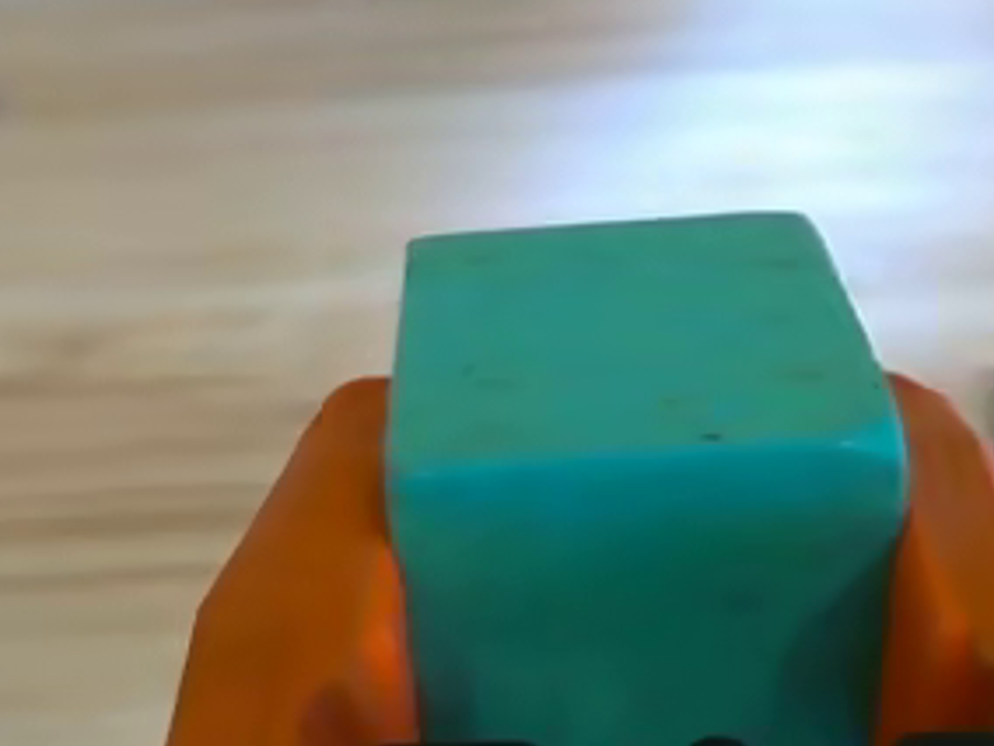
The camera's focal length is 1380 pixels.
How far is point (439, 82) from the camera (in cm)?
24.9
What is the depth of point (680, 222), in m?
0.129
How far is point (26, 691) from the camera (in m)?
0.305
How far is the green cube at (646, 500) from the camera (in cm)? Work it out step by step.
True size ≈ 3.9 cm
Opposite edges: (394, 517), (907, 483)
Size in the image = √((907 − 394)² + (517 − 483)²) = 514 px
Depth = focal length × true size / size in the image = 1380 × 3.9 / 514 = 10.5 cm
